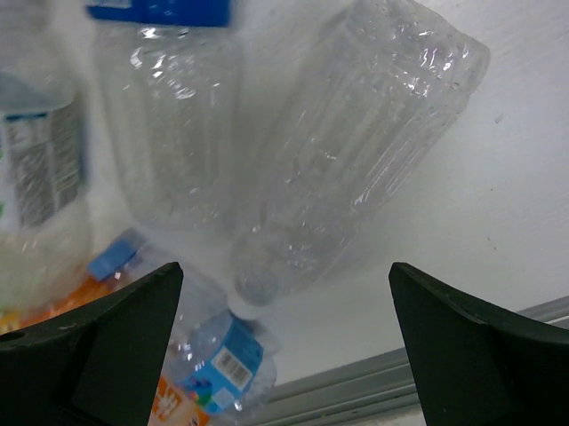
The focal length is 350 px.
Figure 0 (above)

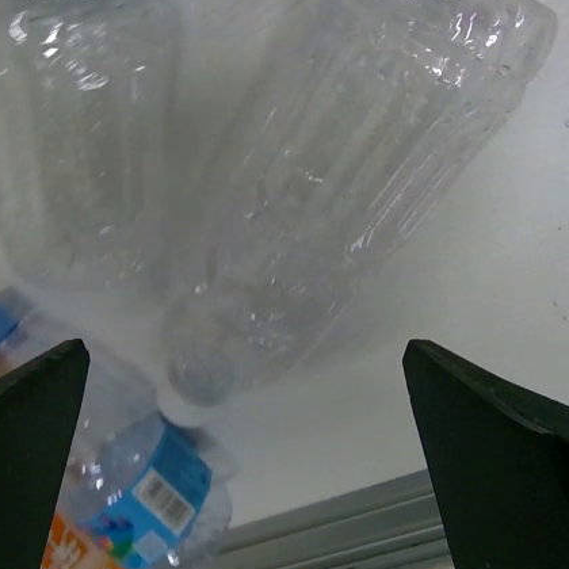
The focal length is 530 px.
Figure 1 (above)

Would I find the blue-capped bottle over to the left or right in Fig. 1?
Left.

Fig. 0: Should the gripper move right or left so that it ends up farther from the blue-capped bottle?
Right.

